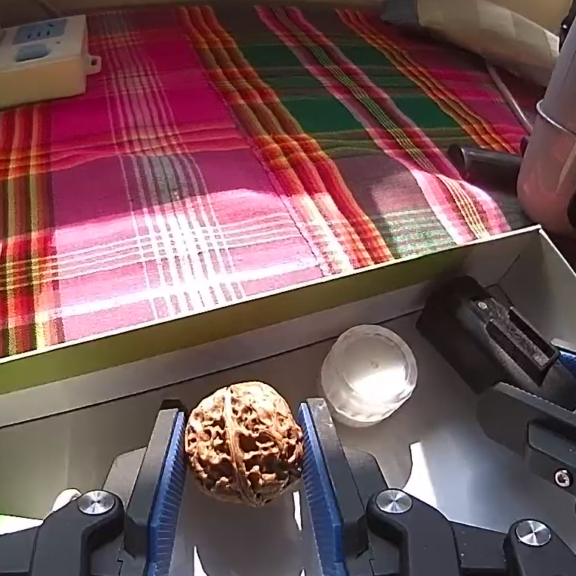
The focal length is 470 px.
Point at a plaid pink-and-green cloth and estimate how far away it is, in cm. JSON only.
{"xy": [240, 150], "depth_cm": 21.4}
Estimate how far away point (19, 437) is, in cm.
12.3
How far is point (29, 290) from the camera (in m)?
0.155
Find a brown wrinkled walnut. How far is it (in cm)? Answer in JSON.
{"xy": [240, 437], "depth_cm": 10.3}
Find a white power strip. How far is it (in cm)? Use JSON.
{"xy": [38, 62], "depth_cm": 21.4}
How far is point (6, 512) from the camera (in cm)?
11.0
